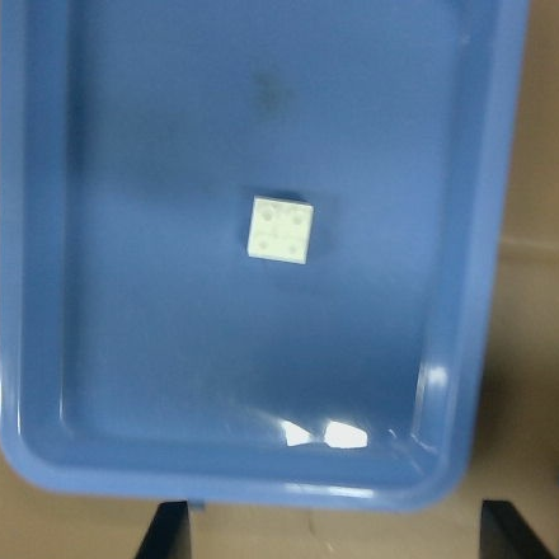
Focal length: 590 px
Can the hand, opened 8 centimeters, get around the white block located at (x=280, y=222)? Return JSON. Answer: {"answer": true}
